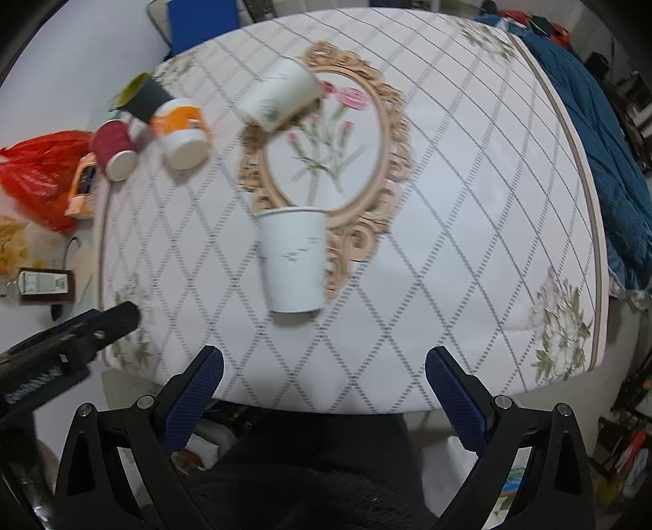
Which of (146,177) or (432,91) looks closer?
(432,91)

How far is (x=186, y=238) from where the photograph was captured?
296 mm

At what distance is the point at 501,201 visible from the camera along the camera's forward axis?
240 mm

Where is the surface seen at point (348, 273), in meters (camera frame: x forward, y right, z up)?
(0.263, 0.026, 0.003)

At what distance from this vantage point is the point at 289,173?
0.276m

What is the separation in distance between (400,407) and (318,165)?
29.4 centimetres

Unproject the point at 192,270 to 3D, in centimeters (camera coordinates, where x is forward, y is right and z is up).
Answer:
(29.2, -16.8, 0.7)

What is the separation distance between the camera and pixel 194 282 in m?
0.291

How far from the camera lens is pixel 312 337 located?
266 millimetres

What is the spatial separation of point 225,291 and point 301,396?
0.151 m

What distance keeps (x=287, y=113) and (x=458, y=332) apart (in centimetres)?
32.2

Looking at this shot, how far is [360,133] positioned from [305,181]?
91 millimetres

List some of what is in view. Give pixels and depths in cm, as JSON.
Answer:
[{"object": "cup", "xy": [294, 261], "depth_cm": 21.8}]

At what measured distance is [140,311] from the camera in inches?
12.11

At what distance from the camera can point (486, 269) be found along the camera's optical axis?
0.797 ft

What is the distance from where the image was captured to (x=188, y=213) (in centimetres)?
29.7
